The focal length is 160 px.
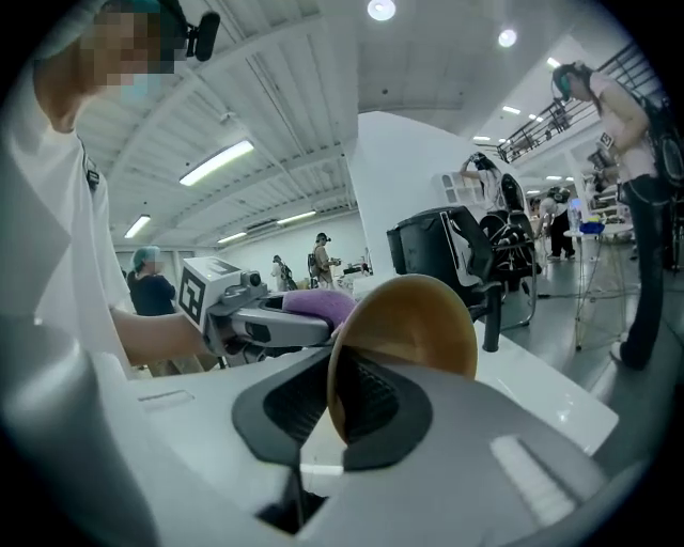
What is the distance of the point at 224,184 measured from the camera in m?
2.426

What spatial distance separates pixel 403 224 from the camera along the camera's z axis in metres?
1.593

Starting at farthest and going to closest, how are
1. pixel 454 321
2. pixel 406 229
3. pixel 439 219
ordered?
pixel 406 229, pixel 439 219, pixel 454 321

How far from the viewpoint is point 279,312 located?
0.533ft

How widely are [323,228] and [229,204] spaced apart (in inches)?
106.00

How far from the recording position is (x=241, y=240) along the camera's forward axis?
5134 mm

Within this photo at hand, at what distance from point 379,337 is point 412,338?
3.2cm

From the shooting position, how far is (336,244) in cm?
493.0

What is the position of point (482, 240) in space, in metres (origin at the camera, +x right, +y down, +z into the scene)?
(1.034, -0.194, 0.922)

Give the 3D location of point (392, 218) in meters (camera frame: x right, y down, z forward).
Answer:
(0.918, -0.828, 2.561)

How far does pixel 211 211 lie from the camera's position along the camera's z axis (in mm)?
3171

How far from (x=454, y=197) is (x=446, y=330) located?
3.189 meters

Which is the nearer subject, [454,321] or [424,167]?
[454,321]

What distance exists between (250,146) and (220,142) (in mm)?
563

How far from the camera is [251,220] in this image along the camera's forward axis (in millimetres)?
4275

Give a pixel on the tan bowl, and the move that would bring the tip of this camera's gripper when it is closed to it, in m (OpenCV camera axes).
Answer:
[412, 321], offset (0.070, -0.008, 0.020)

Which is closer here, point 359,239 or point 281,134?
point 281,134

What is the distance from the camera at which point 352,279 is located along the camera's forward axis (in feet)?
7.691
